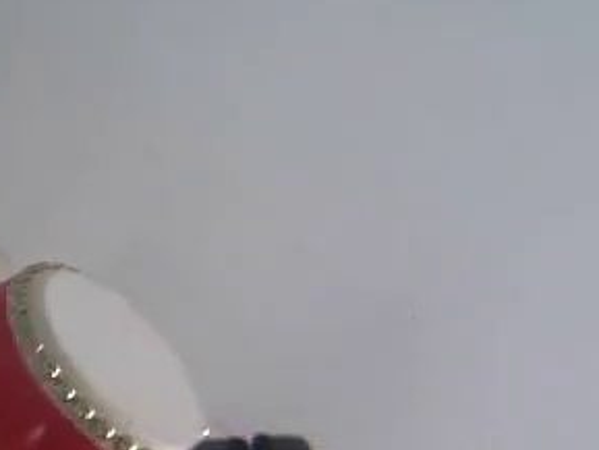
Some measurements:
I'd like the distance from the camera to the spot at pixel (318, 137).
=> about 68.8 cm
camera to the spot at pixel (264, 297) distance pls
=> about 73.6 cm
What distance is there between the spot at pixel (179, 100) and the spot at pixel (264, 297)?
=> about 16.2 cm
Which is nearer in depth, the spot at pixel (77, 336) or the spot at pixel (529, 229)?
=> the spot at pixel (77, 336)
